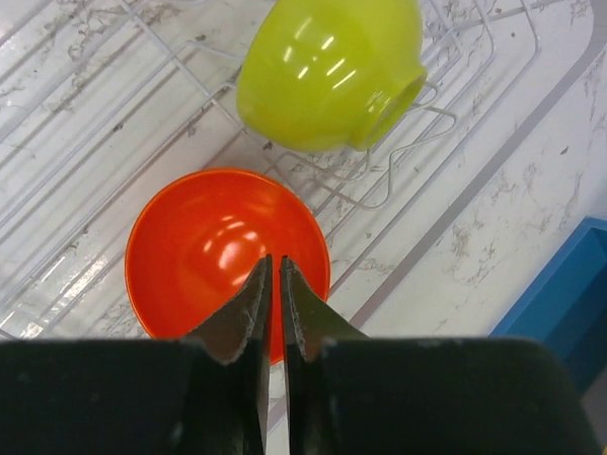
Input: Would you be wrong to say the dish rack at (98, 74) is in neither the centre nor the right of the picture? Format: JSON
Output: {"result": "no"}
Input: To back away from the dish rack at (98, 74), should the gripper move toward the left or right side of the image? Format: JSON
Output: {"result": "right"}
Input: If I add a logo on one half, which half keeps it off the part of the orange bowl at (200, 236), right or left? Format: JSON
Output: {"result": "right"}
